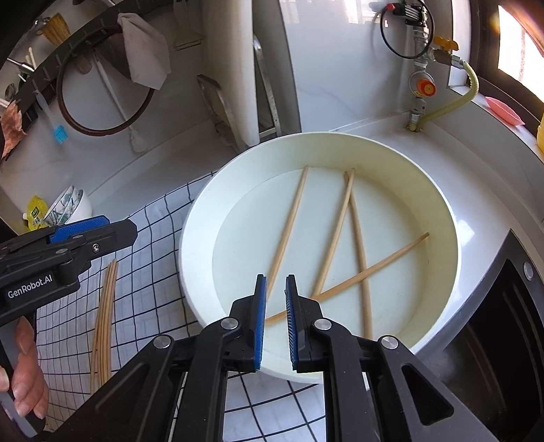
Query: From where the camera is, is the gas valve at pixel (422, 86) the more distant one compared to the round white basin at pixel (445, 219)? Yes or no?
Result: Yes
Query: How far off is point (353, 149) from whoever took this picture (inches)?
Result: About 10.1 inches
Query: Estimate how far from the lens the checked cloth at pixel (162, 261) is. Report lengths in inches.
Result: About 10.9 inches
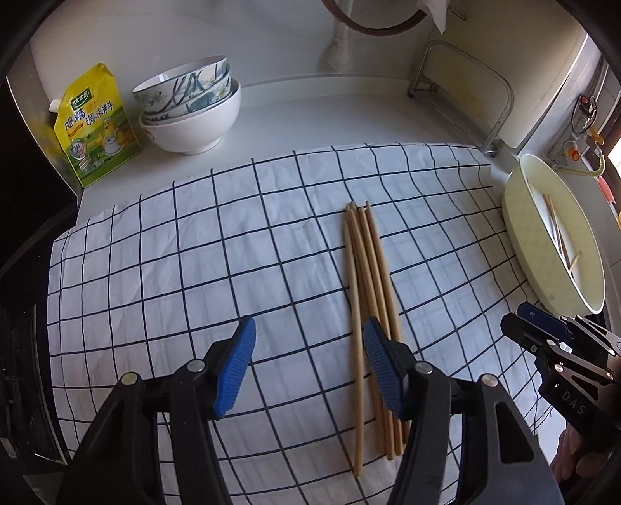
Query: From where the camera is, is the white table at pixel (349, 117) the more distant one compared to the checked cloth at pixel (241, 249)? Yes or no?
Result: Yes
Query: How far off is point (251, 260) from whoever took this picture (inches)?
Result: About 7.7 inches
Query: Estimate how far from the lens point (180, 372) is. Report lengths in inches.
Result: About 2.7 inches
